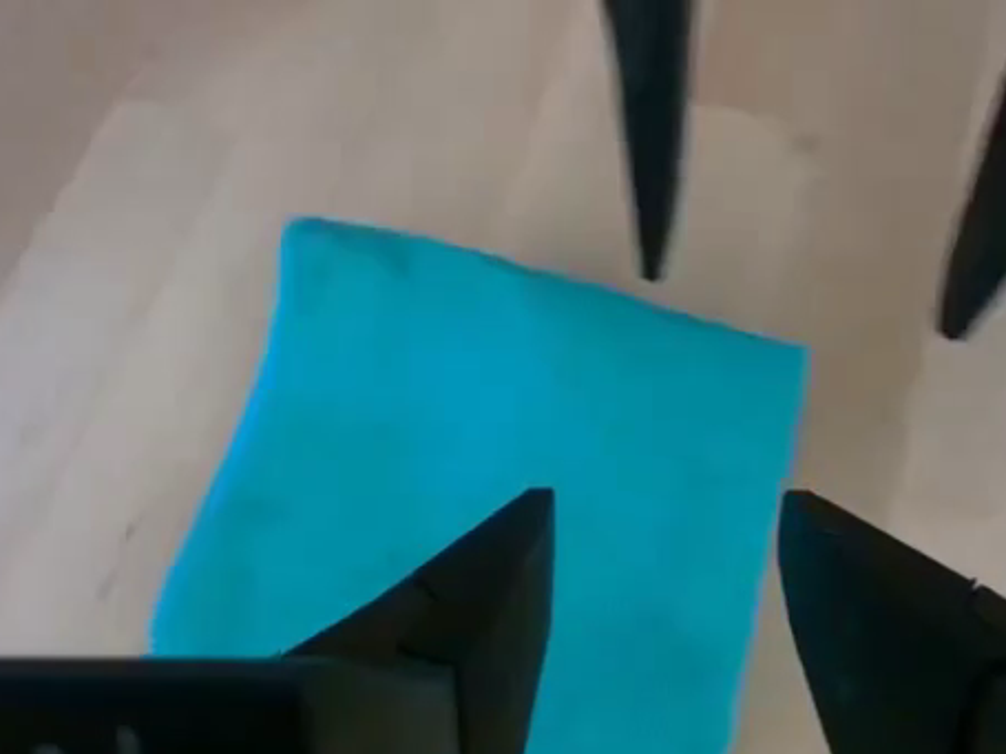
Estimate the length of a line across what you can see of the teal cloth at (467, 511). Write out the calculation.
Physical size ≈ 15.6 cm
Endpoints: (235, 440), (755, 599)
Apparent size = sqrt((755 - 235)^2 + (599 - 440)^2) = 544 px
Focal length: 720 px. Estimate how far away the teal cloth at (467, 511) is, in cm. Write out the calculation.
Distance from the camera = focal length * physical size / apparent size = 720 * 15.6 / 544 = 20.6 cm
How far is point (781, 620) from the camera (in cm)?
19.9
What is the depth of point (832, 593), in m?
0.084
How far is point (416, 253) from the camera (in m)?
0.222
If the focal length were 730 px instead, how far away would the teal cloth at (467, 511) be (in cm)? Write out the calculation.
Distance from the camera = focal length * physical size / apparent size = 730 * 15.6 / 544 = 20.9 cm
